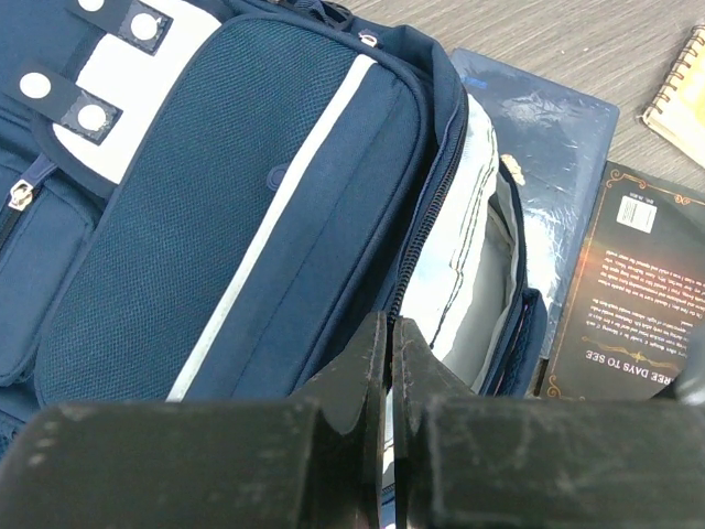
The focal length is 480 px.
Query: Farther one, the spot at x=615, y=381 or the spot at x=127, y=126?
Result: The spot at x=615, y=381
Query: Farther one, the spot at x=696, y=183 or the spot at x=313, y=421?
Result: The spot at x=696, y=183
Query: Farther one, the spot at x=384, y=135 or the spot at x=600, y=194?
Result: The spot at x=600, y=194
Query: From the camera's point of view, is the spot at x=204, y=133 more than 40 cm away? Write 1 for yes and 0 for no.
Result: 0
Query: Checking: how far is the spot at x=600, y=194 from the spot at x=127, y=126?
Result: 35.2 cm
